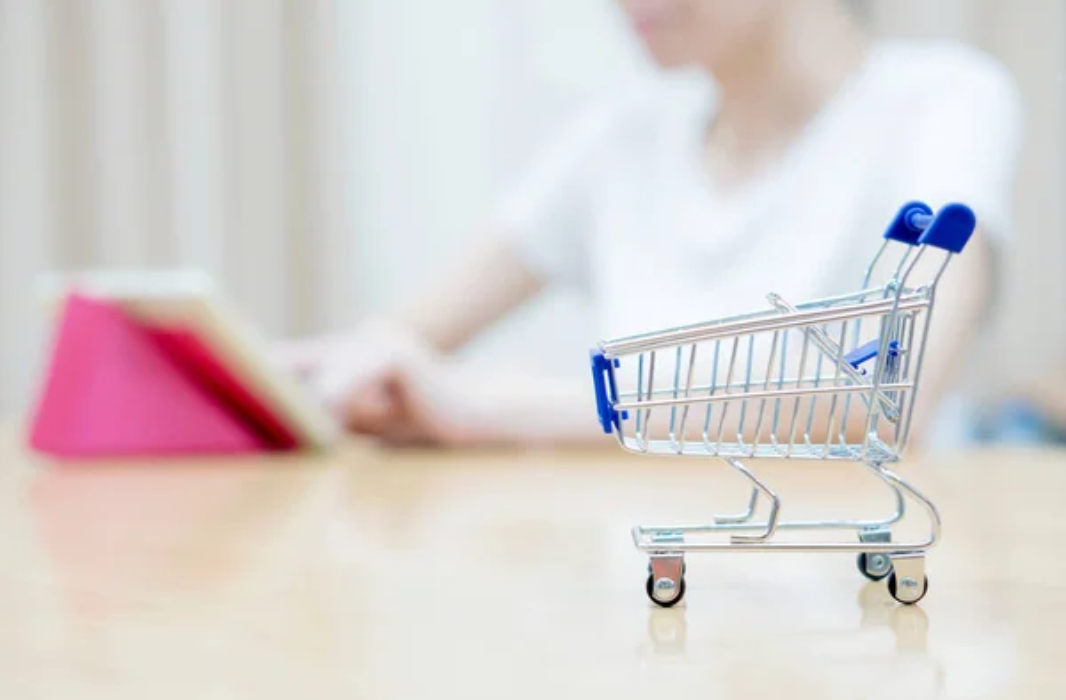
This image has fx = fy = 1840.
(1) Please, the length of the wire mesh side panel at (775, 386)?
Solution: 10.4 cm.
(2) Please report the distance between the lens and the wire mesh side panel at (775, 386).
Solution: 67.4 cm.
(3) How far from the wire mesh side panel at (775, 386) is the pink tablet case at (144, 391)?
Solution: 57.5 cm.
